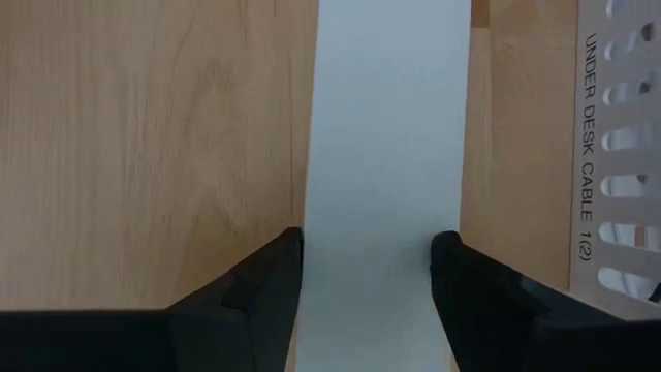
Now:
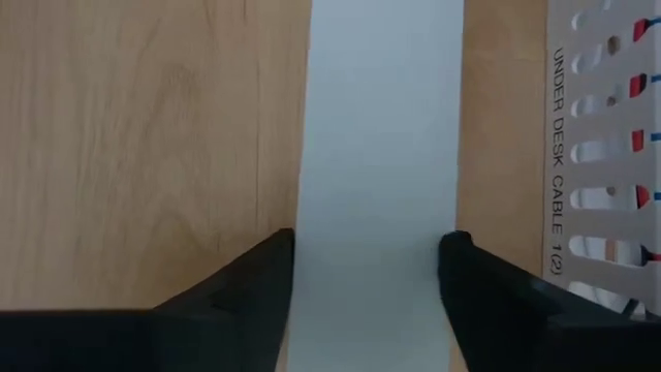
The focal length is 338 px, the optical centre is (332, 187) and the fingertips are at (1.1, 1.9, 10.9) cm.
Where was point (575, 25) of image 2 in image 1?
[610, 10]
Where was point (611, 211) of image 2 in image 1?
[642, 198]
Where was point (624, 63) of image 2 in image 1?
[658, 50]
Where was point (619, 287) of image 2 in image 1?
[648, 272]
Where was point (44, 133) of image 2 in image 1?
[92, 132]
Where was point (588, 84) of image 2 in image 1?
[620, 71]
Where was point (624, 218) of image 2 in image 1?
[654, 205]
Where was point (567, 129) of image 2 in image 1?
[598, 117]
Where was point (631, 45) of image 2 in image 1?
out of view
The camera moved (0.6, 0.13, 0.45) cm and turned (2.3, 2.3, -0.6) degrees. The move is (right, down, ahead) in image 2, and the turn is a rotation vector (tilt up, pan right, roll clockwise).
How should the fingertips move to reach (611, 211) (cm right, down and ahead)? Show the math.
In image 1: (642, 198)
Lens distortion: small
Corrected for the turn = (642, 198) rotated by (-2.3, -2.3, 0.6) degrees = (618, 214)
Parallax in x = 618 - 611 = 7 px, too small to triangulate
Depth ≈ 9.4 cm
Right of the camera ≈ 7.9 cm
Down from the camera ≈ 0.7 cm
Offset = (right, down, depth) - fingertips = (7.9, 0.7, 9.4) - (1.1, 1.9, 10.9) = (6.8, -1.2, -1.5) cm
Between the fingers? no
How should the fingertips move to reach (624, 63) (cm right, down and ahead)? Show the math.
In image 1: (658, 50)
Lens distortion: small
Corrected for the turn = (658, 50) rotated by (-2.3, -2.3, 0.6) degrees = (630, 73)
Parallax in y = 73 - 63 = 10 px
Pixels from centre = 73 - 187 = -114 px
Depth = (focal length * move down - pixels from centre * move ahead) / parallax = (338 * 0.13 - (-114) * 0.45) / 10 = (43.94 - (-51.3)) / 10 = 95.24 / 10 = 9.5 cm
Right of the camera = (x - centre x) * depth / focal length = (624 - 332) * 9.5 / 338 = 8.2 cm
Down from the camera = (y - centre y) * depth / focal length = (63 - 187) * 9.5 / 338 = -3.5 cm
Offset = (right, down, depth) - fingertips = (8.2, -3.5, 9.5) - (1.1, 1.9, 10.9) = (7.1, -5.4, -1.4) cm
Between the fingers? no
